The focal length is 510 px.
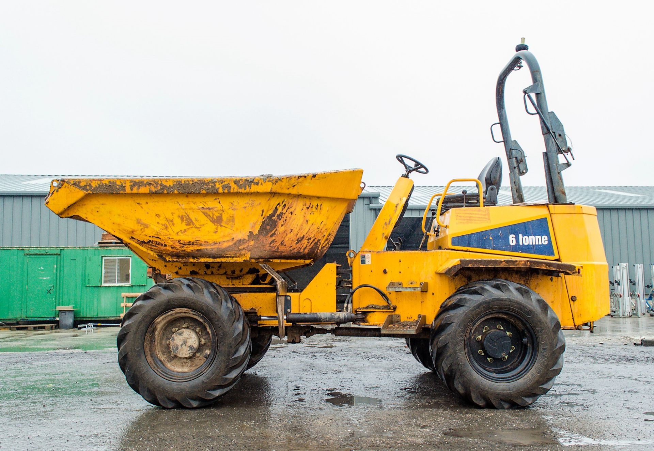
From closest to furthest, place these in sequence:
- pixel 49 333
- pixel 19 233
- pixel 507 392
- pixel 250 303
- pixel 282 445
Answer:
1. pixel 282 445
2. pixel 507 392
3. pixel 250 303
4. pixel 49 333
5. pixel 19 233

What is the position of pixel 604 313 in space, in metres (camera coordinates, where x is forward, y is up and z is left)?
(5.15, -0.90, -2.81)

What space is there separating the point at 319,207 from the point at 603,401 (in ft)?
11.1

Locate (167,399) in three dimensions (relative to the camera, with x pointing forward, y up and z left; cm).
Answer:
(469, -160, 147)

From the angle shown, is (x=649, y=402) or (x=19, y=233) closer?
(x=649, y=402)

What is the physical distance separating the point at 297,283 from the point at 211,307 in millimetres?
1656

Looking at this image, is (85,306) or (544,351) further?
(85,306)

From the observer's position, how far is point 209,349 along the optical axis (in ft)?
15.9

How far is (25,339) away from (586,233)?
1186 cm

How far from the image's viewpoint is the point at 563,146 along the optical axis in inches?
212

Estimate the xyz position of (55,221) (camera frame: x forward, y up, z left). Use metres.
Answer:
(17.59, 0.14, 9.40)

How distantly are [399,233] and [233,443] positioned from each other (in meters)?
3.81

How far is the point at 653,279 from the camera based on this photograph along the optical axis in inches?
734

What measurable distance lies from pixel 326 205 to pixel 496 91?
2.63 metres

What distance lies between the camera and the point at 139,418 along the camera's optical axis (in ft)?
14.6

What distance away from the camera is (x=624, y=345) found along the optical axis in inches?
367

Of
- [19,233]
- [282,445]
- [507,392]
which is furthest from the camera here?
[19,233]

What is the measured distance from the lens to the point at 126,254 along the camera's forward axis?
1524 cm

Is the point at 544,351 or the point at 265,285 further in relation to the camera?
the point at 265,285

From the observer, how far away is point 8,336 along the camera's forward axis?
12547 mm

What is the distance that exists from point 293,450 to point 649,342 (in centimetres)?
861

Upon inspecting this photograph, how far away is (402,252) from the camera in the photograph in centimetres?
540

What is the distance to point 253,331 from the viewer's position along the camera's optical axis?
562 centimetres
